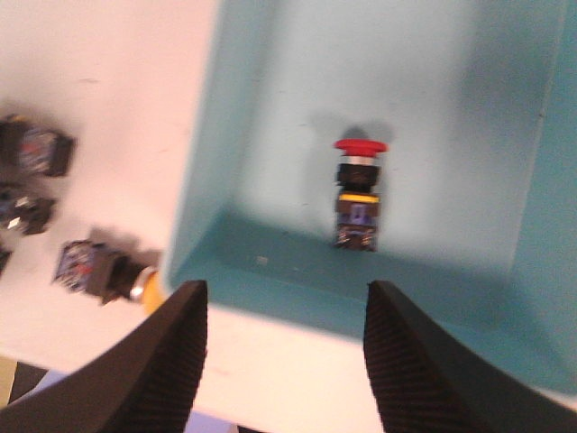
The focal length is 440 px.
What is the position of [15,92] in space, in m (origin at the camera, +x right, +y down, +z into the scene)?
(-0.215, -0.090, 0.356)

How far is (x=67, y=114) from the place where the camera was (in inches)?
13.98

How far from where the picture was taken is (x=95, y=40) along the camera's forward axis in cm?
35.4

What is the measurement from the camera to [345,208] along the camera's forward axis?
0.303 meters

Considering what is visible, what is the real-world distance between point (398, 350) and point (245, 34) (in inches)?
10.02

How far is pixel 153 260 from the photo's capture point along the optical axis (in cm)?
35.1

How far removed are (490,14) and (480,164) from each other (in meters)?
0.113

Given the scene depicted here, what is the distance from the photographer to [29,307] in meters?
0.356

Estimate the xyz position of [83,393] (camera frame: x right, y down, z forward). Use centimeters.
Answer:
(-3.0, 2.8, 6.6)

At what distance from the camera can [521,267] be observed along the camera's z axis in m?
0.324

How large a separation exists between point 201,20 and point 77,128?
13.0 centimetres

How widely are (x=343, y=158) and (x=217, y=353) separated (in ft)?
0.592

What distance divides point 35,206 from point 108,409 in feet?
1.005

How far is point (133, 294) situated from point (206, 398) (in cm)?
10.3

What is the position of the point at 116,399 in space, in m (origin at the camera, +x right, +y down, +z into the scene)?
(-0.024, 0.028, 0.065)

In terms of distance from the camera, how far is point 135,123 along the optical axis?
35.3 centimetres

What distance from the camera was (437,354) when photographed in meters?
0.079

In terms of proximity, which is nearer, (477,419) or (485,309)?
(477,419)

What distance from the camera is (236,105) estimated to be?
1.020ft

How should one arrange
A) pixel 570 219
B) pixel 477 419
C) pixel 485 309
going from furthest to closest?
pixel 485 309
pixel 570 219
pixel 477 419

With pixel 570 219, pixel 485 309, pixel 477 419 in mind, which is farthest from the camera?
pixel 485 309

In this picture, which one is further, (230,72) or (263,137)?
(263,137)
